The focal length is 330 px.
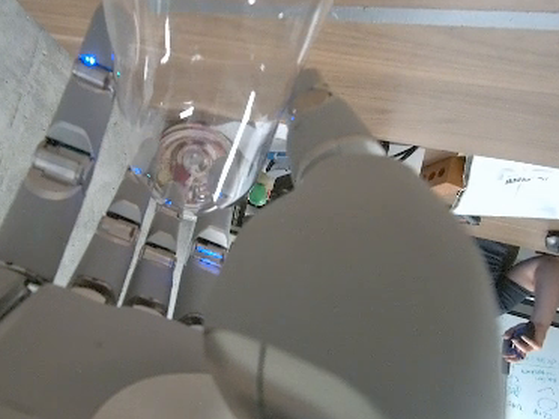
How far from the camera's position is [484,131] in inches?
20.11

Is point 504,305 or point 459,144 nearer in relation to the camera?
point 459,144

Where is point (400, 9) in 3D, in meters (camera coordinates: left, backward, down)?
(-0.103, -0.343, -0.166)

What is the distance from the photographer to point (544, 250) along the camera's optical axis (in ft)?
4.050

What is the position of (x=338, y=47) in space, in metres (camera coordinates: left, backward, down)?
(-0.059, -0.400, -0.164)

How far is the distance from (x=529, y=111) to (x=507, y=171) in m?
0.285

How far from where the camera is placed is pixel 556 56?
1.214 feet

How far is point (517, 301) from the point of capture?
1.559m

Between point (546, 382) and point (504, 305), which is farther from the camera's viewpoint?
point (546, 382)

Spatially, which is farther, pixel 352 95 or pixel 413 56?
pixel 352 95

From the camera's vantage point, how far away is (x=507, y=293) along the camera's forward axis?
5.128 ft

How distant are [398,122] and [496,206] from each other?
0.377 metres

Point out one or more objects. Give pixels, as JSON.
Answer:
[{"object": "clear plastic bottle", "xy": [214, 42]}]

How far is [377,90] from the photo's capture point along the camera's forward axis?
1.521 feet

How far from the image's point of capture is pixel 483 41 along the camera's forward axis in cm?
36.5

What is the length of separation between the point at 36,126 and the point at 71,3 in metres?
0.196

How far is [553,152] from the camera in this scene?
0.529m

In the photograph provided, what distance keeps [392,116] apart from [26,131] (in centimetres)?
55.3
